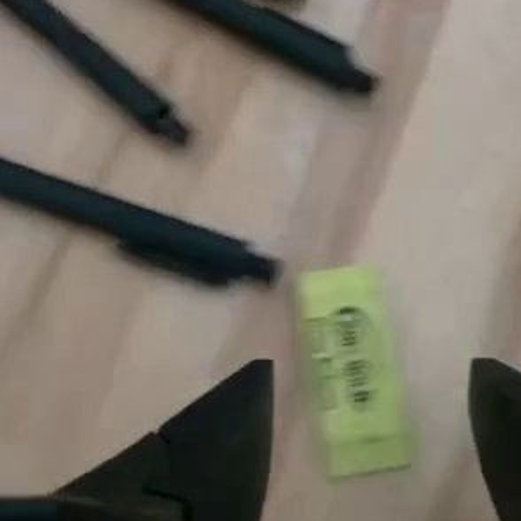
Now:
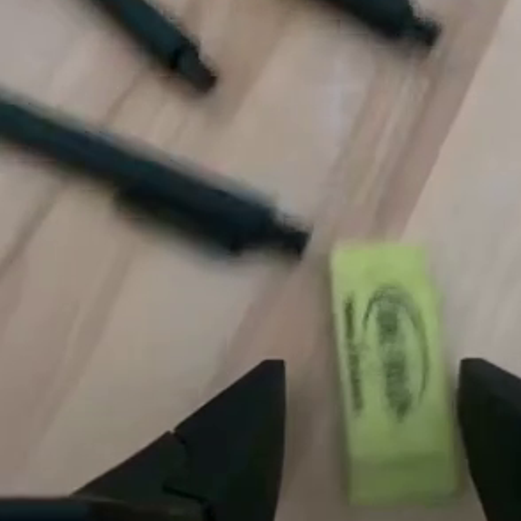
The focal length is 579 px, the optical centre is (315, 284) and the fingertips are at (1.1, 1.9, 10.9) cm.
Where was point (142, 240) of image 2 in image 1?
[142, 281]
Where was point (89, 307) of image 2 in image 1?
[103, 340]
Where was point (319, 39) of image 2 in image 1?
[277, 90]
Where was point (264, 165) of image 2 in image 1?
[238, 205]
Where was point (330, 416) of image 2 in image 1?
[305, 410]
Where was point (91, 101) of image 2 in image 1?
[85, 161]
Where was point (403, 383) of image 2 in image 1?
[364, 380]
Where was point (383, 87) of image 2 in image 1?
[333, 130]
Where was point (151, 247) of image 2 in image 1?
[149, 286]
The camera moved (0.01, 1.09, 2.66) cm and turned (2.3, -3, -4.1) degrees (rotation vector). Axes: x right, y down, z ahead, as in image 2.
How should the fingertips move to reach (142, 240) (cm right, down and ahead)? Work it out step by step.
Match in image 1: (142, 281)
Lens distortion: small
With the camera's turn undone = (142, 281) rotated by (-2.3, 3, 4.1) degrees = (174, 293)
Disparity in y = 293 − 240 = 53 px
Pixels from centre = 293 − 284 = 9 px
Depth = (focal length × move down − pixels from centre × move ahead) / disparity = (579 × 1.09 − 9 × 2.66) / 53 = (631.11 − 23.94) / 53 = 607.17 / 53 = 11.5 cm
Right of the camera = (x − centre x) × depth / focal length = (142 − 315) × 11.5 / 579 = -3.4 cm
Down from the camera = (y − centre y) × depth / focal length = (240 − 284) × 11.5 / 579 = -0.9 cm
Offset = (right, down, depth) − fingertips = (-3.4, -0.9, 11.5) − (1.1, 1.9, 10.9) = (-4.5, -2.8, 0.6) cm
Would closing now pinch that exact spot? no
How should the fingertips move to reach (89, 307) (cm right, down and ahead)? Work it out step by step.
Match in image 1: (103, 340)
Lens distortion: small
With the camera's turn undone = (103, 340) rotated by (-2.3, 3, 4.1) degrees = (132, 348)
Disparity in x = 132 − 89 = 43 px
Pixels from centre = 132 − 315 = -183 px
Depth = (focal length × move right − pixels from centre × move ahead) / disparity = (579 × 0.01 − (-183) × 2.66) / 43 = (5.79 − (-486.78)) / 43 = 492.57 / 43 = 11.5 cm
Right of the camera = (x − centre x) × depth / focal length = (89 − 315) × 11.5 / 579 = -4.5 cm
Down from the camera = (y − centre y) × depth / focal length = (307 − 284) × 11.5 / 579 = 0.5 cm
Offset = (right, down, depth) − fingertips = (-4.5, 0.5, 11.5) − (1.1, 1.9, 10.9) = (-5.6, -1.4, 0.6) cm
Would closing now pinch that exact spot? no
